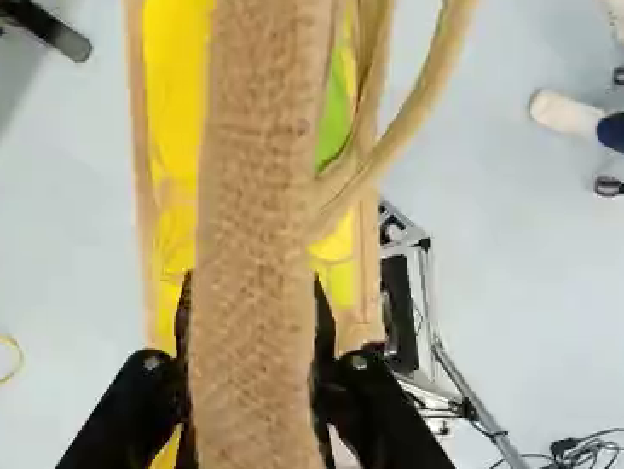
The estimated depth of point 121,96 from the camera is 109 cm.
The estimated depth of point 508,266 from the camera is 167 cm.
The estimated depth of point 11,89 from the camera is 101 cm.
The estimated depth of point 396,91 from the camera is 124 cm.
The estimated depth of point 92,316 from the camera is 137 cm.
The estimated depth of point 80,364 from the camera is 144 cm.
